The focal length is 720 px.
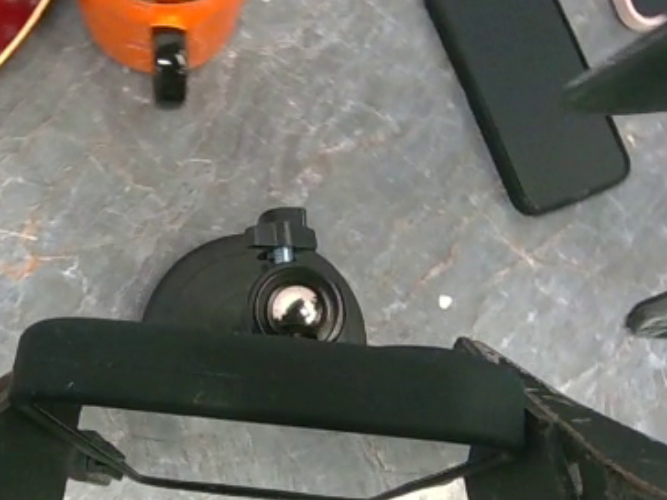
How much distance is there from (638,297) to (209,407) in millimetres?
376

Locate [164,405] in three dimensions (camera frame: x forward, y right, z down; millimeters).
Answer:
(99, -24, 22)

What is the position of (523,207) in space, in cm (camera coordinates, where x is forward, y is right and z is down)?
(40.7, 10.4, -2.3)

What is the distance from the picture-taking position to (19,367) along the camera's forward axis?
0.335 feet

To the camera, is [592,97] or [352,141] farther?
[352,141]

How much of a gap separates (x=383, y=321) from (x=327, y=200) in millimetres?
71

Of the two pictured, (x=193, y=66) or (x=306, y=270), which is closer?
(x=306, y=270)

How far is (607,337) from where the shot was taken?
41.3 centimetres

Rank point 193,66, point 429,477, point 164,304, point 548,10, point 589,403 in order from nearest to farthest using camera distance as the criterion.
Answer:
point 429,477 → point 164,304 → point 193,66 → point 589,403 → point 548,10

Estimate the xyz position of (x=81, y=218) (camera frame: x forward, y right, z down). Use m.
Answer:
(0.352, -0.127, -0.016)

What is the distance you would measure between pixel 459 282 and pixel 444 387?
0.298 metres

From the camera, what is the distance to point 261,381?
100 millimetres

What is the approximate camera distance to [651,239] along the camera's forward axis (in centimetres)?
43.2

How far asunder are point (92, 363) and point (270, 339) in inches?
1.02

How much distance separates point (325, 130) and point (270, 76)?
0.139 ft

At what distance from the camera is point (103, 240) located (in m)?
0.353

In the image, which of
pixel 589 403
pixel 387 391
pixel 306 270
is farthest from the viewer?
pixel 589 403

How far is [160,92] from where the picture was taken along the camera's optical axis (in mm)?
308

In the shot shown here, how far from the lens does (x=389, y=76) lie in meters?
0.409

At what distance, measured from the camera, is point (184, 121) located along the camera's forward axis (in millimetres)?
374

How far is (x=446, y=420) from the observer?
0.333 feet

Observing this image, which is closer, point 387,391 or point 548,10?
point 387,391
